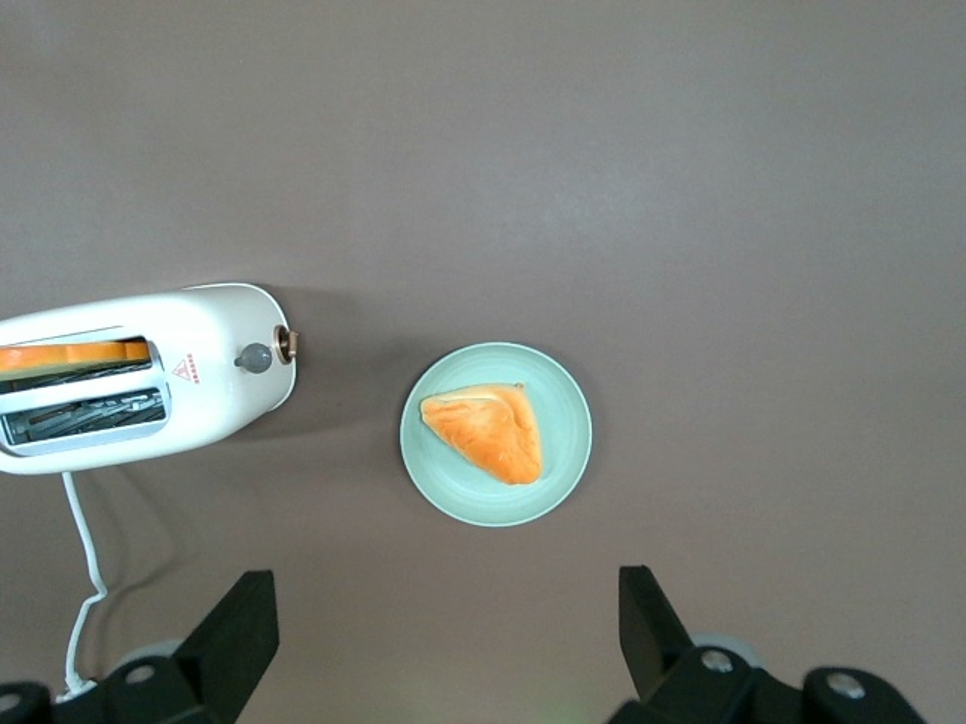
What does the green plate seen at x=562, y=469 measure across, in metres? 0.202 metres.
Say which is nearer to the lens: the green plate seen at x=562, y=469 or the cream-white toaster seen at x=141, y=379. The cream-white toaster.
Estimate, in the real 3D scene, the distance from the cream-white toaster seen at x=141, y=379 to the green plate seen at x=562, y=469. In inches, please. 15.9 inches.
